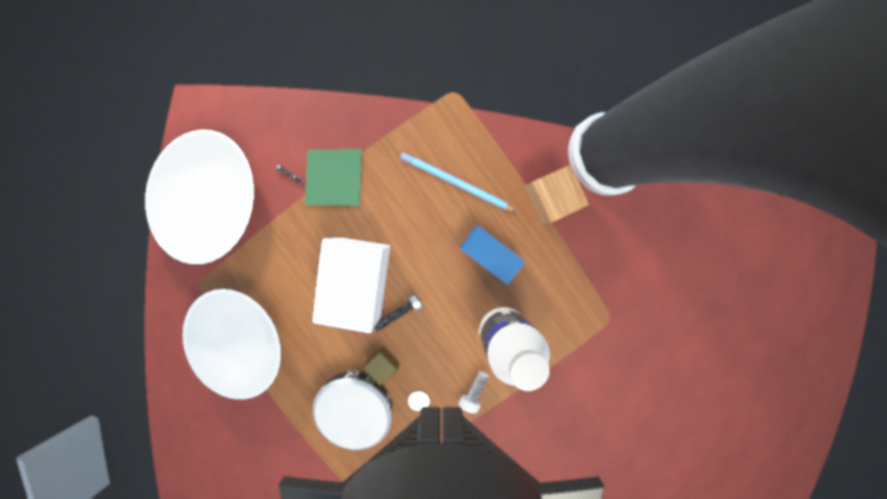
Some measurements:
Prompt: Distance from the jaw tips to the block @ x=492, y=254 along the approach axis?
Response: roughly 0.252 m

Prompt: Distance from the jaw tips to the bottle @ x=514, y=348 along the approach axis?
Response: roughly 0.166 m

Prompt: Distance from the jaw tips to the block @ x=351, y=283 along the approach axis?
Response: roughly 0.211 m

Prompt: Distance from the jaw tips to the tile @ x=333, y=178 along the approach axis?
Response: roughly 0.280 m

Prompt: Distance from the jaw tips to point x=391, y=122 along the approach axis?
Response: roughly 0.285 m

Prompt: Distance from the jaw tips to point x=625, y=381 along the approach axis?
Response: roughly 0.281 m

